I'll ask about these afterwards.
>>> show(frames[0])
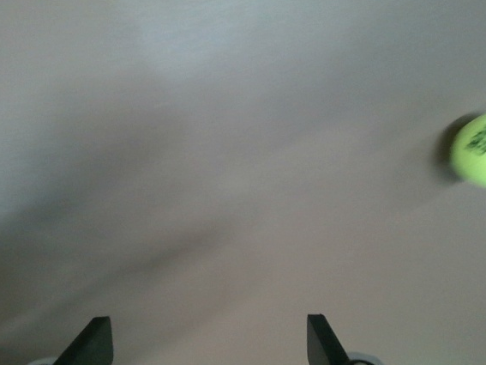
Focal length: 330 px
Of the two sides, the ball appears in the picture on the right.
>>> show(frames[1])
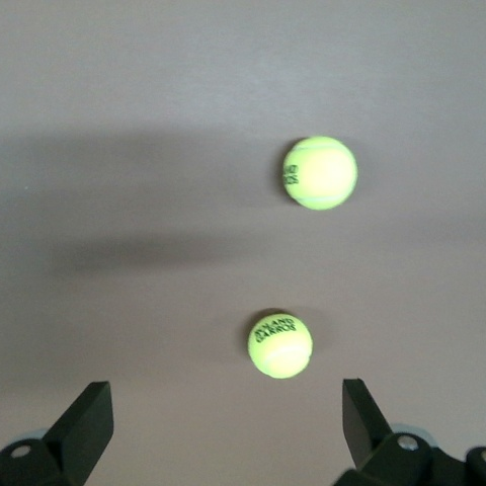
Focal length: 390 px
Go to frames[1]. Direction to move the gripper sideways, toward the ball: right.
